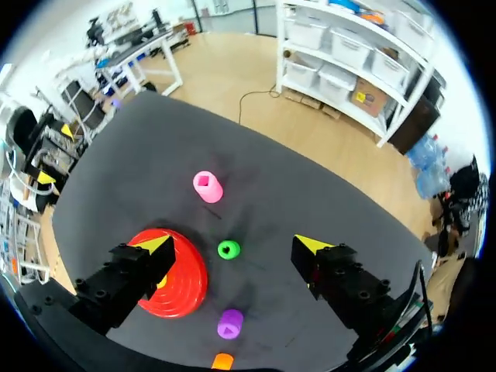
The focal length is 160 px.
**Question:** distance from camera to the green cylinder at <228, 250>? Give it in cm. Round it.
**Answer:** 21 cm

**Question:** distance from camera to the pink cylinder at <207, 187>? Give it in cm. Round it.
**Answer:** 24 cm

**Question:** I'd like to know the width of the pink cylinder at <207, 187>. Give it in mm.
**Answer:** 37 mm

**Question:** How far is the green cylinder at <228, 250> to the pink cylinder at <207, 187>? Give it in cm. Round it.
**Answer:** 10 cm

